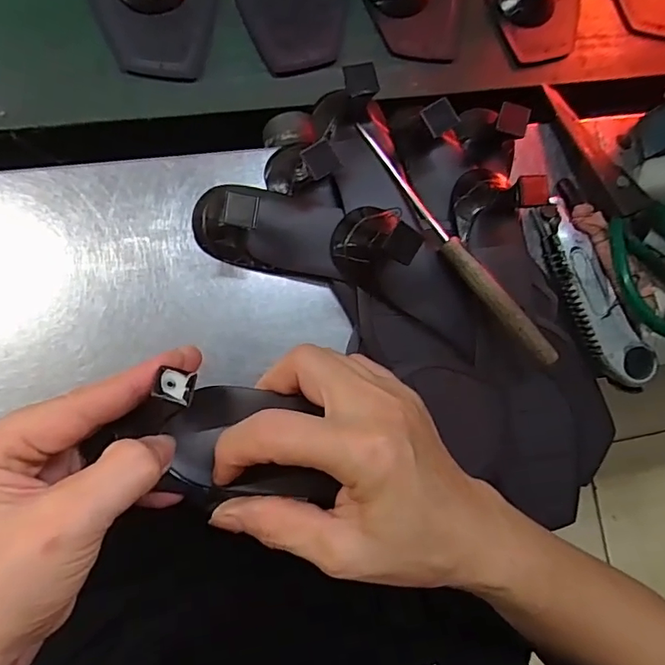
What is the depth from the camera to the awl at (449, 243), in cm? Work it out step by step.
Opposite edges: (356, 126), (557, 360)
Real size across the view ≈ 20.1 cm
Size in the image = √((557 − 356)² + (360 − 126)²) = 308 px
Focal length ≈ 530 px
Depth = focal length × real size / size in the image = 530 × 20.1 / 308 = 34.6 cm
